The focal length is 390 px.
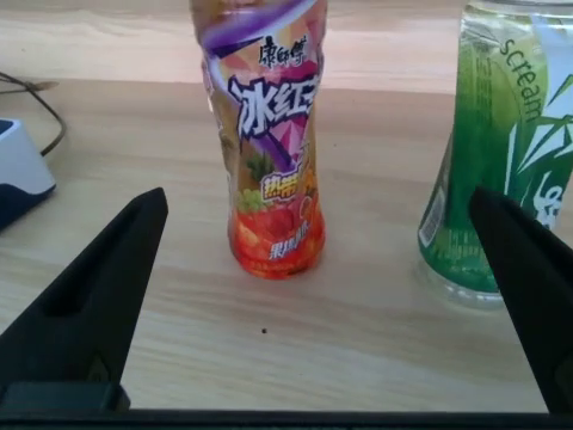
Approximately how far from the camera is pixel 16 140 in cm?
31.7

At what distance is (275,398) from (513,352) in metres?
0.128

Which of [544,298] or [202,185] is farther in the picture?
[202,185]

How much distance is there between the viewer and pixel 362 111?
0.458 metres

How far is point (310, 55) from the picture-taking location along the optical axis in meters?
0.178

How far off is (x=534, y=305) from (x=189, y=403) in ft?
0.560

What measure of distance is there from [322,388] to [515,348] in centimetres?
10.6

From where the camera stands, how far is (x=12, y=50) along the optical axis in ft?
2.118

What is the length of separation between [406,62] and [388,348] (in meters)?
0.385

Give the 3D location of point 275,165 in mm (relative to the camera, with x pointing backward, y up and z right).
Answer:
(-207, 26, -6)

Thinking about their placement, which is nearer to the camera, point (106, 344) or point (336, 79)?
point (106, 344)

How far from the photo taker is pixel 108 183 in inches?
14.68

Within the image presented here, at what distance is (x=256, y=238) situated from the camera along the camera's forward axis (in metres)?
0.237

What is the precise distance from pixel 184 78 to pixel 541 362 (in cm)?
59.6

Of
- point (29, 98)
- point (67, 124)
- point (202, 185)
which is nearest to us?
point (202, 185)

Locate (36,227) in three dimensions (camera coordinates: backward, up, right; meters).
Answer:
(-0.324, -0.010, -0.206)

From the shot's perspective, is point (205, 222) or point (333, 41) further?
point (333, 41)

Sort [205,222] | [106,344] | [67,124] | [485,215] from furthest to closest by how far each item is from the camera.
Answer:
1. [67,124]
2. [205,222]
3. [485,215]
4. [106,344]

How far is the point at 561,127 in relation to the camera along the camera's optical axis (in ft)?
0.531

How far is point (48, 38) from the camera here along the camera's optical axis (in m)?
0.616

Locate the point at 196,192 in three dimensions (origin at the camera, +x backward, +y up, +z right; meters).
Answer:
(-0.349, 0.020, -0.080)

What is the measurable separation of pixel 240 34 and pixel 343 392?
0.174m

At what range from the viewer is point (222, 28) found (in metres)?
0.164
